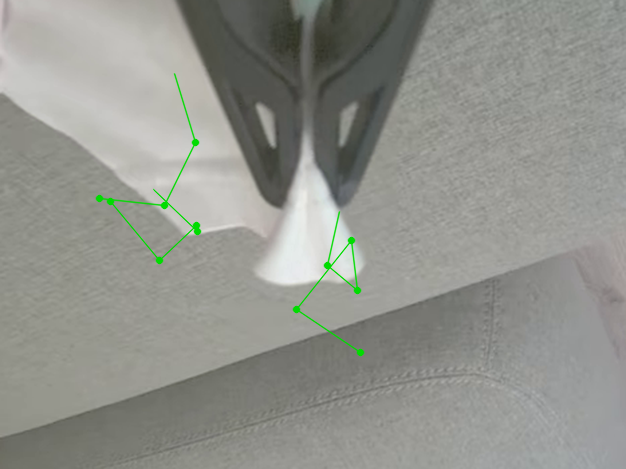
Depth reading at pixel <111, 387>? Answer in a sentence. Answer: That's 15.2 inches.
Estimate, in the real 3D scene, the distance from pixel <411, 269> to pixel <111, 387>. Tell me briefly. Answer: Best guess: 7.9 inches.
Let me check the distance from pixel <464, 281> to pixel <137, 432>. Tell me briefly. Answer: Roughly 12.9 inches.
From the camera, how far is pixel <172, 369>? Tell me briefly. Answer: Depth: 14.8 inches.
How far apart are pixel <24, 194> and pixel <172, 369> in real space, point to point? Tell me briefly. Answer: Close to 6.3 inches.
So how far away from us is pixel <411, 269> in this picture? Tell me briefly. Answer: Estimated at 11.9 inches.
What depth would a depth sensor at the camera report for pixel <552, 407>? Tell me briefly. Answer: Close to 18.3 inches.
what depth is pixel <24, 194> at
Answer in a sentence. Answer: It's roughly 9.8 inches from the lens.
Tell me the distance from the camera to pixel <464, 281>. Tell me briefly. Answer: Close to 12.7 inches.
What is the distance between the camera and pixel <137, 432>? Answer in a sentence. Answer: It's about 20.7 inches away.
